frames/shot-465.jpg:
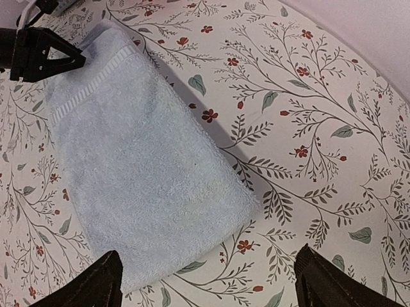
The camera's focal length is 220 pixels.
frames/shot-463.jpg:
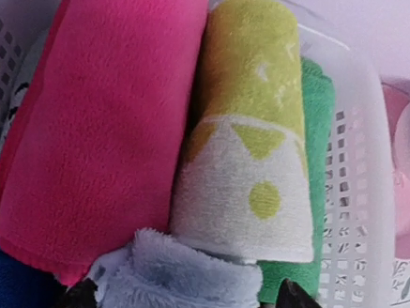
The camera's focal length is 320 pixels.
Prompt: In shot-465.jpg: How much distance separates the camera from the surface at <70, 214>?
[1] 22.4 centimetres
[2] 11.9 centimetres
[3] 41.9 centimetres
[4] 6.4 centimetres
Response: [1] 22.4 centimetres

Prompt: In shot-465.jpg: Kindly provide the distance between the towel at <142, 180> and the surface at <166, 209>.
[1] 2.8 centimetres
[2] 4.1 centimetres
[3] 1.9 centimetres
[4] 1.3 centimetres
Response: [2] 4.1 centimetres

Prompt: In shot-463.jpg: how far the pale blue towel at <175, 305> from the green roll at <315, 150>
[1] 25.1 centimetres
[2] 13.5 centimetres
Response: [2] 13.5 centimetres

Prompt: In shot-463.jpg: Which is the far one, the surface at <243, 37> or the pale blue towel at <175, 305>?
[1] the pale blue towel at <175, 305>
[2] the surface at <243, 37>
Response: [2] the surface at <243, 37>

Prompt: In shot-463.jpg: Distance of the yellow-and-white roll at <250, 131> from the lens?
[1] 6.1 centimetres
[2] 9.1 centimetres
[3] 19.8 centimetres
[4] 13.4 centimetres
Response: [4] 13.4 centimetres

